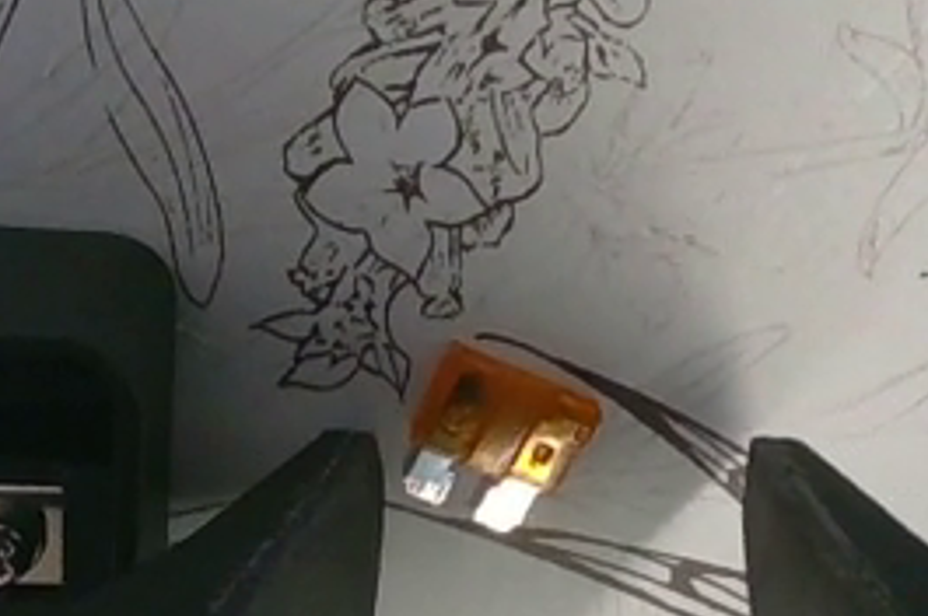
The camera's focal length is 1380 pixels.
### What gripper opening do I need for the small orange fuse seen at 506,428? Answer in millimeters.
18 mm.

